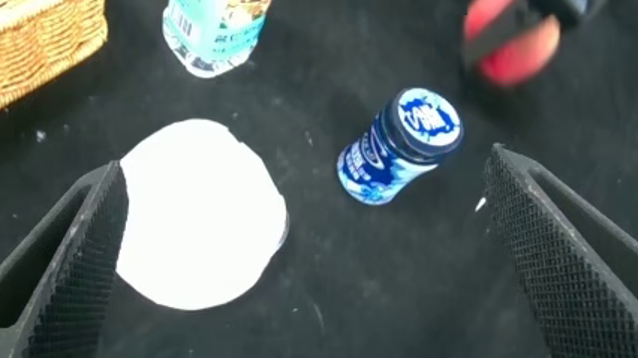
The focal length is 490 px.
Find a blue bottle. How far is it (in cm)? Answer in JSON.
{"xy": [414, 135], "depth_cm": 27.5}
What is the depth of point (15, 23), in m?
0.242
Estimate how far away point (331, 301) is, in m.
0.300
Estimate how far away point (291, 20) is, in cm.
39.1
